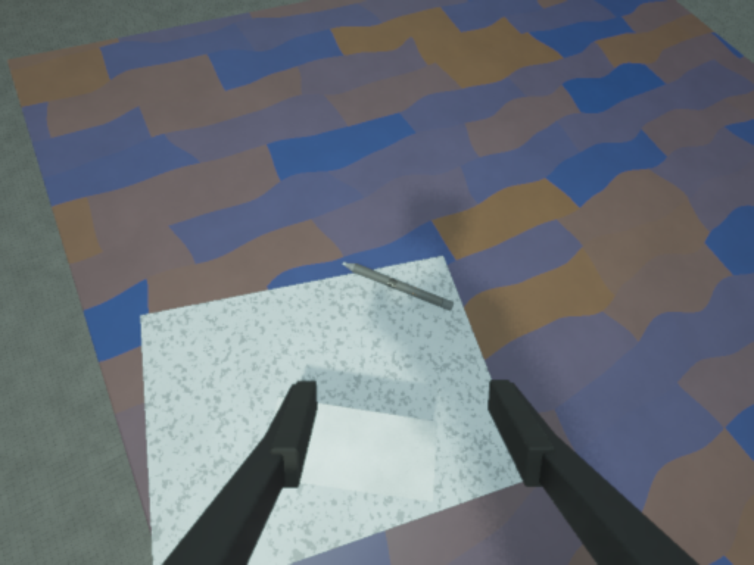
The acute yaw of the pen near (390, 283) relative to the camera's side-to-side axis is 21°.
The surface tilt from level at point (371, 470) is 0°.
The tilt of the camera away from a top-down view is 26°.
